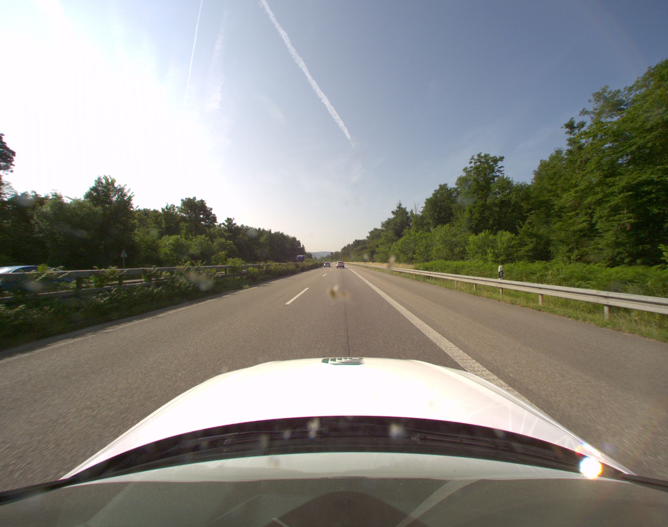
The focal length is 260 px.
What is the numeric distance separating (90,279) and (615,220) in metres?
29.4

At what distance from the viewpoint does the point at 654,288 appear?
6.32m

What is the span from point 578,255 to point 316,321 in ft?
111

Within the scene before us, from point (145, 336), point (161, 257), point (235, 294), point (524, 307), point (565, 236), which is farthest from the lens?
point (161, 257)

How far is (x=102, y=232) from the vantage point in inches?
1343

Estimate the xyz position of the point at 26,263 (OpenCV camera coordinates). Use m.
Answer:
(-37.09, 0.02, 31.71)

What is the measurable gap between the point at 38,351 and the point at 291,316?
482cm

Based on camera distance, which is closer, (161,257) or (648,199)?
(648,199)

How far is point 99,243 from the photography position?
3539 centimetres

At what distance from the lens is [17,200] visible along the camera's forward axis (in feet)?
111

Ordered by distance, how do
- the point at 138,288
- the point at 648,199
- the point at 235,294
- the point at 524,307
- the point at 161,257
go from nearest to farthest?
1. the point at 524,307
2. the point at 138,288
3. the point at 235,294
4. the point at 648,199
5. the point at 161,257

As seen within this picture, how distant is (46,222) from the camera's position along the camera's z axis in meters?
28.6

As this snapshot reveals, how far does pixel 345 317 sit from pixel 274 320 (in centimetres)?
190

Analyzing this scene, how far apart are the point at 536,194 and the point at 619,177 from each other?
24353 millimetres

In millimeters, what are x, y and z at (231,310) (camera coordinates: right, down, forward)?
(-3329, 1507, 8436)

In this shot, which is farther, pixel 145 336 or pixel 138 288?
pixel 138 288

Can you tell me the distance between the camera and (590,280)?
25.6 ft

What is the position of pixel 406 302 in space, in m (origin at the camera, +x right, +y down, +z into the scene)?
(2.74, 1.44, 9.60)

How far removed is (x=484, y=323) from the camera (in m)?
6.18

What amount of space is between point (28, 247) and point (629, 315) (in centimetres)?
4788

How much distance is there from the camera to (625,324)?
5293mm

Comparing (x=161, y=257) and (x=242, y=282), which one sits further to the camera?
(x=161, y=257)

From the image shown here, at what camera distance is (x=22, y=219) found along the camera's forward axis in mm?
31203
